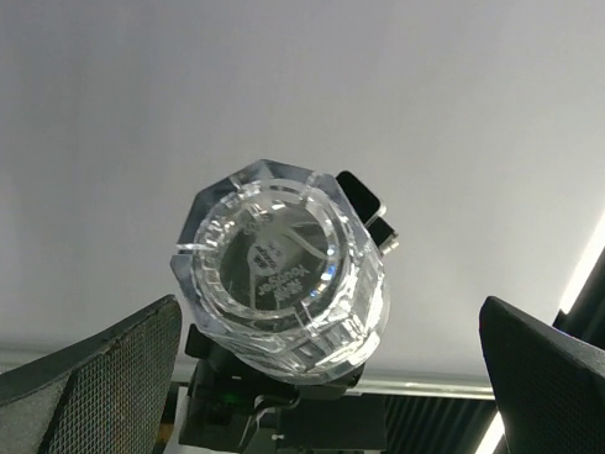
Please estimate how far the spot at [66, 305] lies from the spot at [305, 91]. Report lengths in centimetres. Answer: My estimate is 48.6 centimetres.
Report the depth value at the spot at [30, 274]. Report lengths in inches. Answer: 28.6 inches from the camera.
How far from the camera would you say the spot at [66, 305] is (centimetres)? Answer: That's 75.8 centimetres.
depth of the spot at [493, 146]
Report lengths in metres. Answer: It's 0.663 metres away.
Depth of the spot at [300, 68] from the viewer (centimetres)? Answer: Estimated at 60.1 centimetres.
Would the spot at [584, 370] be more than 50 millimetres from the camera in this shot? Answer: Yep
